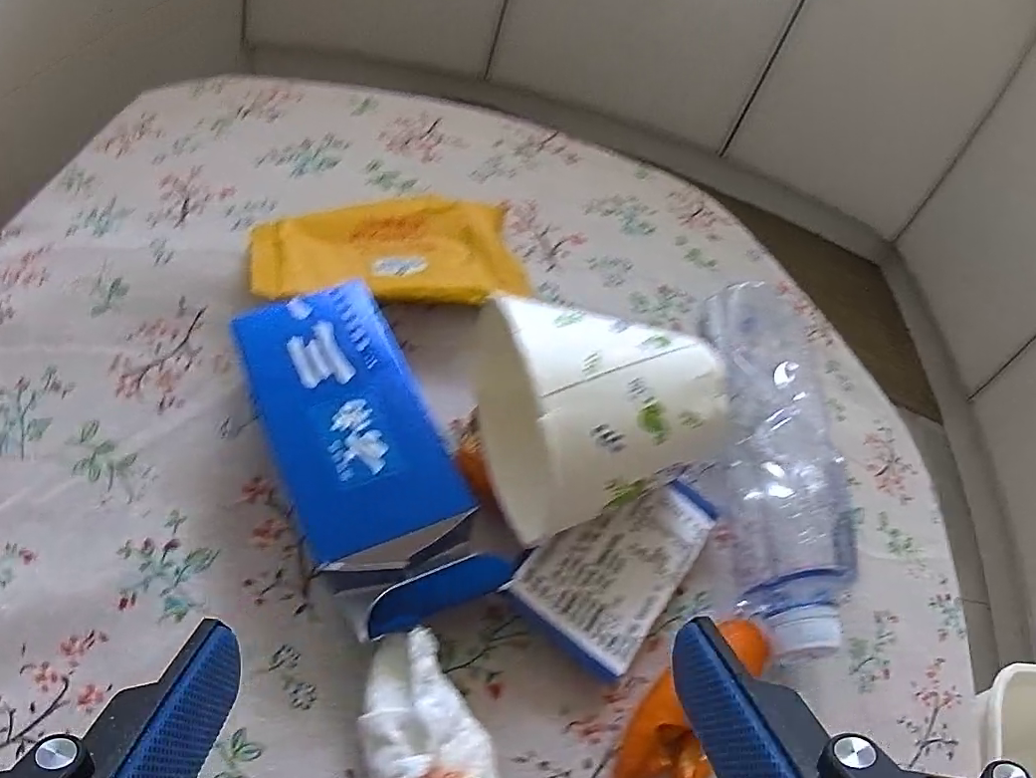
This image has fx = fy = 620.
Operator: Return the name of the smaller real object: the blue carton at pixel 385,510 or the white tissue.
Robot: white tissue
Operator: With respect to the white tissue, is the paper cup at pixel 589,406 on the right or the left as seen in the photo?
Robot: right
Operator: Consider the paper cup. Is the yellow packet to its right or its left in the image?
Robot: left
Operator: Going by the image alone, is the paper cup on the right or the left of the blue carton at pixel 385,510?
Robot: right
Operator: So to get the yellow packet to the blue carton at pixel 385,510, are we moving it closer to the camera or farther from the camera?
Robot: closer
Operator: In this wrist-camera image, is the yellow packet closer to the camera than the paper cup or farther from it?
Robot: farther
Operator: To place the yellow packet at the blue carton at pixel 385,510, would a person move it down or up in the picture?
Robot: down
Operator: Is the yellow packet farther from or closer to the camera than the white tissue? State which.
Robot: farther
